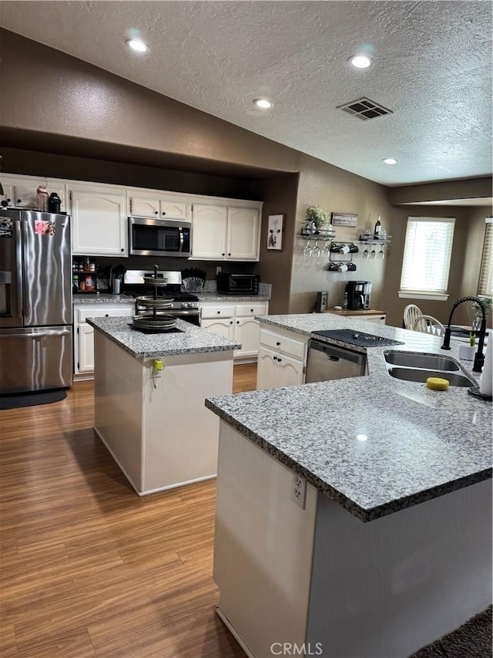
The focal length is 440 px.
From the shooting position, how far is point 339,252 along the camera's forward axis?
19.1ft

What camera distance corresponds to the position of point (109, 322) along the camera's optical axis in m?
3.25

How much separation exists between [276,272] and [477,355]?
3522 mm

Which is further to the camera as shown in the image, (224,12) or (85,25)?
(85,25)

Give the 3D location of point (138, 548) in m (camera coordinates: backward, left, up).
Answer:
(-2.17, 0.53, -1.08)

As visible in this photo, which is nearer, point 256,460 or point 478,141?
point 256,460

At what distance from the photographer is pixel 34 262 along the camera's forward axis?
3.96 m

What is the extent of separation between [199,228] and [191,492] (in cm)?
349

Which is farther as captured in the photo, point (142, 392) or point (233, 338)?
point (233, 338)

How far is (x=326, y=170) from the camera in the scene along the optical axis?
18.0 ft

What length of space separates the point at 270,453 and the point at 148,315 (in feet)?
6.61

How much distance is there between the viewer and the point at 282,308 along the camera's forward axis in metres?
5.57

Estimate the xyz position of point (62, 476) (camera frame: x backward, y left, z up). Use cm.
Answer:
(-279, 117, -94)

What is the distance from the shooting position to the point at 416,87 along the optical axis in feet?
10.3

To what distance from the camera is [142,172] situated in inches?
208

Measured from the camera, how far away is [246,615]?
1.56 metres

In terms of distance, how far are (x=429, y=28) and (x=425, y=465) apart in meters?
2.38

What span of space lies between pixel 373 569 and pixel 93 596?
1221 mm

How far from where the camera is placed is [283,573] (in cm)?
133

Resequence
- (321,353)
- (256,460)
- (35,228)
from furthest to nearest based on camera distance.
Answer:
(35,228) > (321,353) > (256,460)

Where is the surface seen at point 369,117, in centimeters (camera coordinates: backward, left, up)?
(-384, -107, 185)

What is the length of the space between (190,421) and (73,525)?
2.72 feet

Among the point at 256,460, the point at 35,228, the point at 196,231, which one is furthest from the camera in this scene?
the point at 196,231
